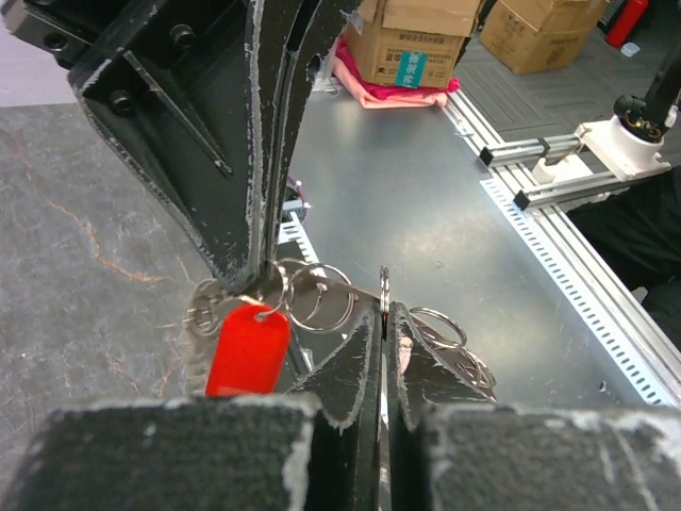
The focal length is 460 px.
The depth of the point at x=188, y=143 is 15.5 cm.
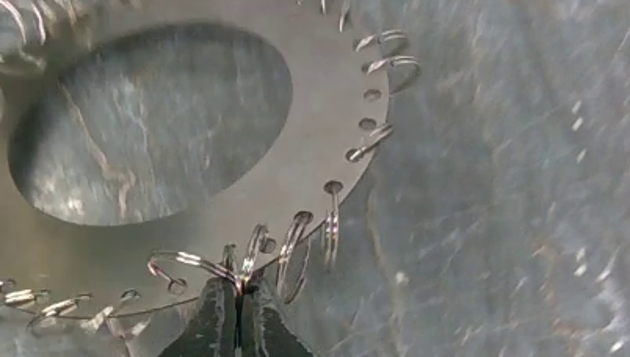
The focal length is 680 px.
The depth of the point at x=428, y=121 is 27.1 cm.
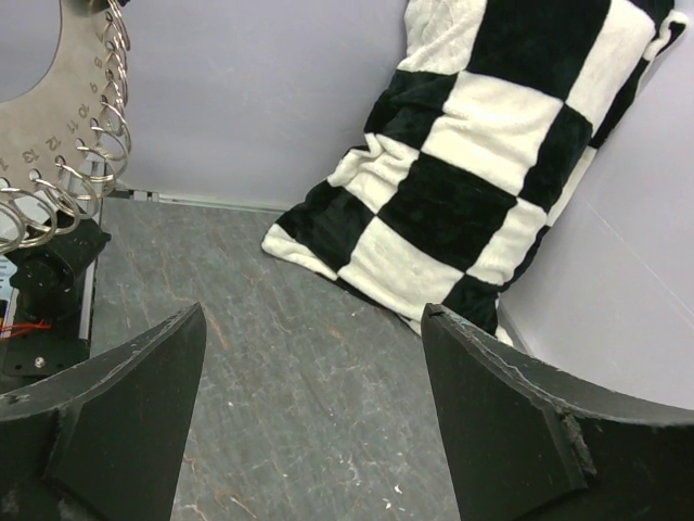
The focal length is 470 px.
The depth of the point at x=9, y=369 is 47.7 cm.
